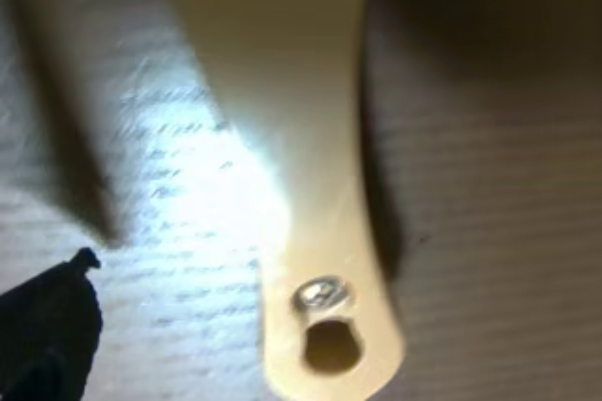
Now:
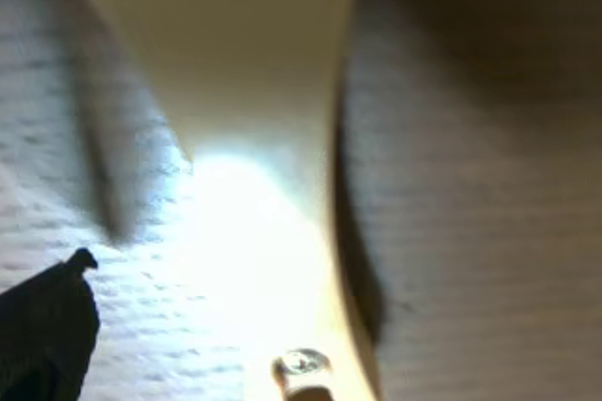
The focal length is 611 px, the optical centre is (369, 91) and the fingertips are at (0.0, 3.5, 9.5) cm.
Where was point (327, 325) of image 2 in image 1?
[349, 251]
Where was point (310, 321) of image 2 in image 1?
[330, 247]
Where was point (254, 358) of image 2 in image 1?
[273, 294]
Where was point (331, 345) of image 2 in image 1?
[353, 273]
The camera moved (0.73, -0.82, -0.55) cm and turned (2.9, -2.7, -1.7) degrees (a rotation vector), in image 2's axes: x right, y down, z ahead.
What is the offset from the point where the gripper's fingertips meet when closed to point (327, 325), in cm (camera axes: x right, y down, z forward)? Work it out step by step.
Same point in image 1: (349, 251)
Lens distortion: small
Corrected for the turn = (349, 251) rotated by (-2.9, 2.7, 1.7) degrees = (372, 284)
Shift in x = 372 - 327 = 45 px
Pixels from centre = 372 - 369 = 3 px
Depth = (focal length · move right - pixels from centre · move ahead) / shift = (611 · 0.73 - 3 · (-0.55)) / 45 = (446.03 - (-1.65)) / 45 = 447.68 / 45 = 9.9 cm
Right of the camera = (x - centre x) · depth / focal length = (327 - 369) · 9.9 / 611 = -0.7 cm
Down from the camera = (y - centre y) · depth / focal length = (325 - 91) · 9.9 / 611 = 3.8 cm
From the fingertips = (right, down, depth) - fingertips = (-0.7, 3.8, 9.9) - (0.0, 3.5, 9.5) = (-0.7, 0.3, 0.4) cm
Between the fingers? yes
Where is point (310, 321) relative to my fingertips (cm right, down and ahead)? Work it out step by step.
Same point in image 1: (330, 247)
Lens distortion: small
Corrected for the turn = (330, 247) rotated by (-2.9, 2.7, 1.7) degrees = (353, 279)
Shift in x = 353 - 310 = 43 px
Pixels from centre = 353 - 369 = -16 px
Depth = (focal length · move right - pixels from centre · move ahead) / shift = (611 · 0.73 - (-16) · (-0.55)) / 43 = (446.03 - 8.8) / 43 = 437.23 / 43 = 10.2 cm
Right of the camera = (x - centre x) · depth / focal length = (310 - 369) · 10.2 / 611 = -1.0 cm
Down from the camera = (y - centre y) · depth / focal length = (321 - 91) · 10.2 / 611 = 3.8 cm
From the fingertips = (right, down, depth) - fingertips = (-1.0, 3.8, 10.2) - (0.0, 3.5, 9.5) = (-1.0, 0.3, 0.7) cm
Between the fingers? yes
